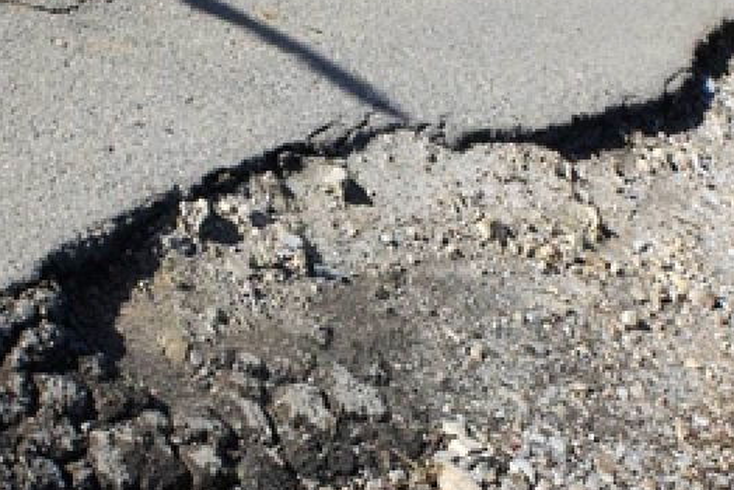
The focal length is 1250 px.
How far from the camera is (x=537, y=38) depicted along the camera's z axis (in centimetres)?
535

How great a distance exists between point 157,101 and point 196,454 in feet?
4.81

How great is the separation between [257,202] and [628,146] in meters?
1.87

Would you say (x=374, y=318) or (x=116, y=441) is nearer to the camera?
(x=116, y=441)

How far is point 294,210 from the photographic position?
3.88m

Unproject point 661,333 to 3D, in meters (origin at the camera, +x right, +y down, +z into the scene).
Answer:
(0.96, 0.29, 4.06)

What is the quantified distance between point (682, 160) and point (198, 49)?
203 cm

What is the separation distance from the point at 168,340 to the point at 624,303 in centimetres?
162

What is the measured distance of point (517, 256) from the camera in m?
4.13

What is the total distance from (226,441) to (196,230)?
0.79 metres

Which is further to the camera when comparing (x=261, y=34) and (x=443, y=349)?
(x=261, y=34)

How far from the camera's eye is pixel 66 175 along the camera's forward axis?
11.8ft

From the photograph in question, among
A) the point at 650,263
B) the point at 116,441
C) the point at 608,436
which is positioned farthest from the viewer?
the point at 650,263

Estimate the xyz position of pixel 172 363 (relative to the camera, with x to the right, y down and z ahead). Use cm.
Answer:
(-50, 31, 321)

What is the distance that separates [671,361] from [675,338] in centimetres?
15

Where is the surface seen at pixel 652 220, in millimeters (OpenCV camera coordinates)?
(1067, -91, 4661)

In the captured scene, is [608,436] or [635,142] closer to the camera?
[608,436]

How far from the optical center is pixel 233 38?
4.55 m

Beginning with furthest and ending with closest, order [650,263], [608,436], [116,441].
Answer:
[650,263] → [608,436] → [116,441]

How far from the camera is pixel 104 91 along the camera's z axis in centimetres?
403

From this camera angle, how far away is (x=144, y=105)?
4.01 meters

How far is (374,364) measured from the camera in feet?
11.3

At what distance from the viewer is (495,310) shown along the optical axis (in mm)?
3858
